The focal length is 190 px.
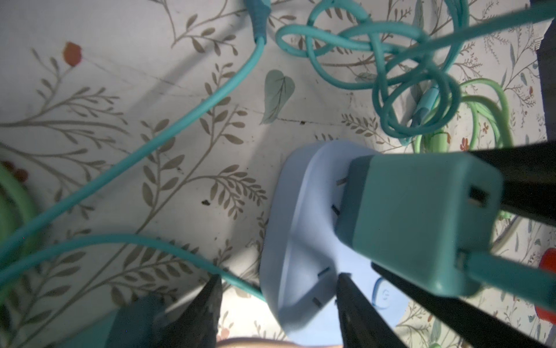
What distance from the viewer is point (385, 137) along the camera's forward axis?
0.152 metres

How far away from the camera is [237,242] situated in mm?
108

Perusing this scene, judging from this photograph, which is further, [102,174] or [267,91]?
[267,91]

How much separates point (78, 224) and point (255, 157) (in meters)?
0.081

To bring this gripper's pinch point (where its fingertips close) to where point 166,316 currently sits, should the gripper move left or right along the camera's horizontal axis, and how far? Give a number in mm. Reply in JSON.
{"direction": "left", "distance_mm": 54}

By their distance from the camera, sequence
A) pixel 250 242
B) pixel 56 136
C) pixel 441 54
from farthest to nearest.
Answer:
pixel 441 54 → pixel 250 242 → pixel 56 136

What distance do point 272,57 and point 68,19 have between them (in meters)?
0.087

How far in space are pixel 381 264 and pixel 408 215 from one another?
0.065ft

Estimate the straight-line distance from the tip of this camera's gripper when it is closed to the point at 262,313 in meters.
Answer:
0.035

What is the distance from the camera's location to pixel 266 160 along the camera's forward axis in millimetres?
113

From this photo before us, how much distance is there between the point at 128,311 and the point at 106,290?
1.4 centimetres

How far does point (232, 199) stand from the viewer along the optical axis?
106 millimetres

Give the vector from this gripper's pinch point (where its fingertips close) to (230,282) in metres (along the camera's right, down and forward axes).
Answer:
(-0.025, 0.005, 0.012)

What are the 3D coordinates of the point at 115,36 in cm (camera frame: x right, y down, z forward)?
(-6.9, -5.4, 8.3)

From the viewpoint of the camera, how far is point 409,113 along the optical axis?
16.2cm

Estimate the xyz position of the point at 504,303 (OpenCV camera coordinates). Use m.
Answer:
(0.291, 0.156, 0.250)

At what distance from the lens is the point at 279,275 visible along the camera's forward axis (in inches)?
3.48

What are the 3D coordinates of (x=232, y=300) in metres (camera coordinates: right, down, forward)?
(-0.025, 0.066, 0.108)

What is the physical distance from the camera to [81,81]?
0.079 metres

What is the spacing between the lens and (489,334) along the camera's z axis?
0.176 ft

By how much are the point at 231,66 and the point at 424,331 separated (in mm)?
263

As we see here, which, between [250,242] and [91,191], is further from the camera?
[250,242]

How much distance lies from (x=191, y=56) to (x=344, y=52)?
98 mm

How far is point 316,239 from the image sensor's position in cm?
9.2

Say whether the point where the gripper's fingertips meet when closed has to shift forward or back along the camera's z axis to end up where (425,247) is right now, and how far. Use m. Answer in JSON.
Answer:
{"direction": "back", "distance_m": 0.035}

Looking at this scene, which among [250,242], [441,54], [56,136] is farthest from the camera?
[441,54]
